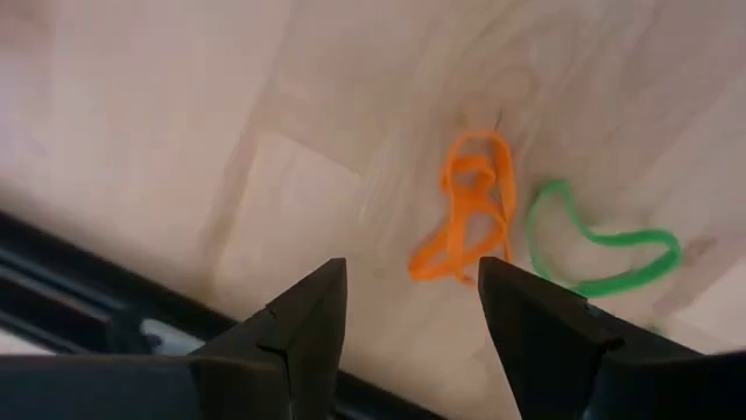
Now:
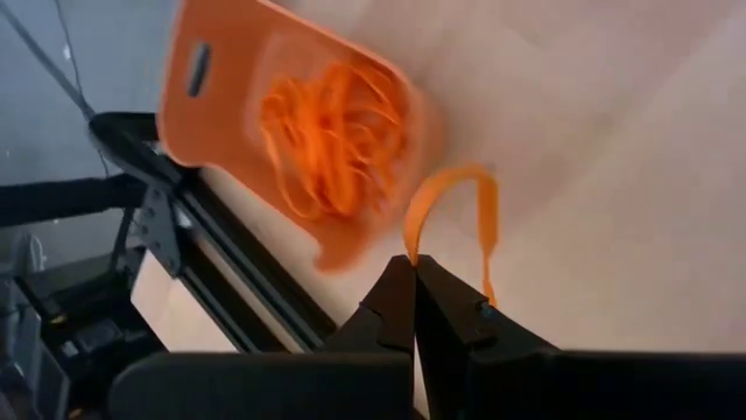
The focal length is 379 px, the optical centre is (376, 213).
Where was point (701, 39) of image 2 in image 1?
out of view
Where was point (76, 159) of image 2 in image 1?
out of view
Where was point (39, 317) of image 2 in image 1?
out of view
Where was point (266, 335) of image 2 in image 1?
out of view
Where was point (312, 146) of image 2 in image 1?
out of view
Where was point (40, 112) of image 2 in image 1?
out of view
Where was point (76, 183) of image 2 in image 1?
out of view
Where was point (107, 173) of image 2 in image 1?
out of view
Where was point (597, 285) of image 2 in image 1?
[157, 21]
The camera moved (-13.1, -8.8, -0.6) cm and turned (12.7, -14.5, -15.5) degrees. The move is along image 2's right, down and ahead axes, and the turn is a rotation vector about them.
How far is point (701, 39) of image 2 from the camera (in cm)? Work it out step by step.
Same point in image 1: out of view, so can't triangulate
Depth by eye ≈ 14.5 cm
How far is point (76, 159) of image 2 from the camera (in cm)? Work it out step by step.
Same point in image 1: out of view, so can't triangulate
Depth by eye ≈ 212.1 cm
